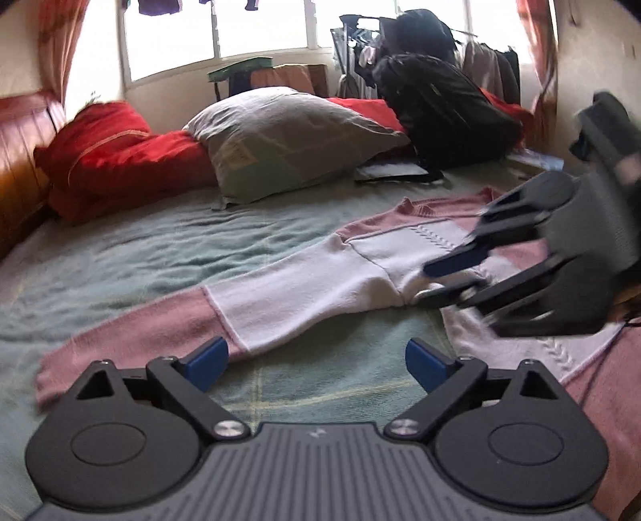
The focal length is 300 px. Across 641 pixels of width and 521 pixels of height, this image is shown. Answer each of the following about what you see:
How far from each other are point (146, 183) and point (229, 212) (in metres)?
0.300

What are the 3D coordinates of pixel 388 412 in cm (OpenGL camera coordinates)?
(4.8, -9.7, -18.4)

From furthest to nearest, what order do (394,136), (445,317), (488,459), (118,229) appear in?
1. (394,136)
2. (118,229)
3. (445,317)
4. (488,459)

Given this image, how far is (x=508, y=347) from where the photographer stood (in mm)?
212

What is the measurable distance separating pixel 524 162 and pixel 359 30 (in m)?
1.521

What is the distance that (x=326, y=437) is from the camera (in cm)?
5.6

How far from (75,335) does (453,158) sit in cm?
80.7

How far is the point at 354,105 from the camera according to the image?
37.46 inches

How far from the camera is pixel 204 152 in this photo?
66.9 cm

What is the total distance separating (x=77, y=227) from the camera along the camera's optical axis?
0.601 metres

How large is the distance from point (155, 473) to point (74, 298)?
43.0 centimetres

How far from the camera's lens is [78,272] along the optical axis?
39.3 centimetres

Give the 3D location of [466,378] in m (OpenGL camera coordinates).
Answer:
(0.046, -0.034, -0.080)

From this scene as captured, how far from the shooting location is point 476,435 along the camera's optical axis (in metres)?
0.051

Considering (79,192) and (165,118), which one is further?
(165,118)

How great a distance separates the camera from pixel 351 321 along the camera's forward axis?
26.4 centimetres

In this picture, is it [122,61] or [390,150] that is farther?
[122,61]

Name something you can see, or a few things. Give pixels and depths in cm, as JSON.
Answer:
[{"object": "bed", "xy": [119, 256], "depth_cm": 42.3}]
